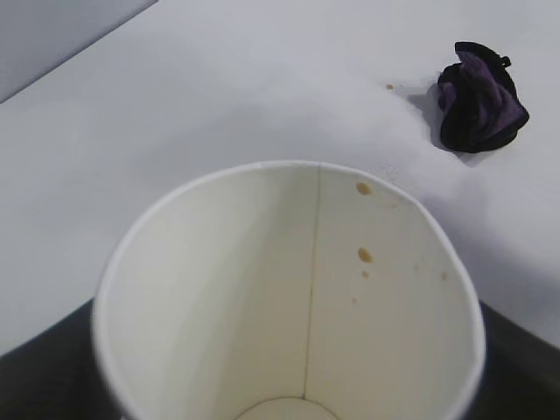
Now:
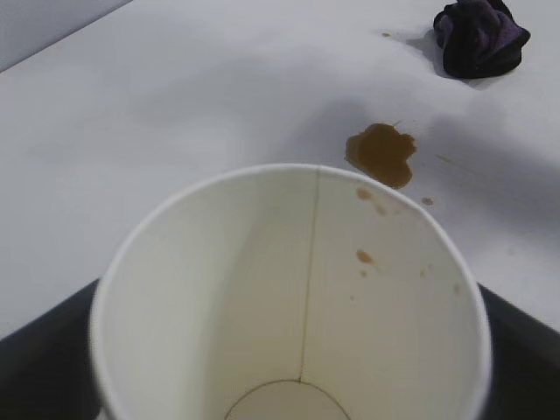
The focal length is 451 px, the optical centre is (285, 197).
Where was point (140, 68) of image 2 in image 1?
[136, 111]
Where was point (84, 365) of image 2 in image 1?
on the gripper
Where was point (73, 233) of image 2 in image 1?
[64, 311]
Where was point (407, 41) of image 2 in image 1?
[409, 97]
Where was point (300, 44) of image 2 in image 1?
[302, 92]
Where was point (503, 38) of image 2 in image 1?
[502, 121]
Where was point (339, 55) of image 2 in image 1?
[340, 110]
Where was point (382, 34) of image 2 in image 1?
[386, 86]
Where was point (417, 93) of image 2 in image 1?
[410, 165]
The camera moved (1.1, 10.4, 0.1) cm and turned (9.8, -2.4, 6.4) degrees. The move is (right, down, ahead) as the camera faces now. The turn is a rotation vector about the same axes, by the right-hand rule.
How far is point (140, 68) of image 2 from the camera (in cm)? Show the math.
In image 1: (136, 111)
Lens distortion: small
Corrected for the turn = (136, 111) rotated by (-9.8, 2.4, -6.4) degrees = (155, 205)
Disparity in y = 205 − 68 = 137 px
Pixels from centre = 205 − 197 = 8 px
Depth = (focal length × move down − pixels from centre × move ahead) ÷ disparity = (451 × 10.4 − 8 × 0.1) ÷ 137 = (4690.4 − 0.8) ÷ 137 = 4689.6 ÷ 137 = 34.2 cm
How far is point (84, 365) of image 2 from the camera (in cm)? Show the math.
In image 1: it moves with the camera, so can't triangulate
Depth ≈ 8.9 cm
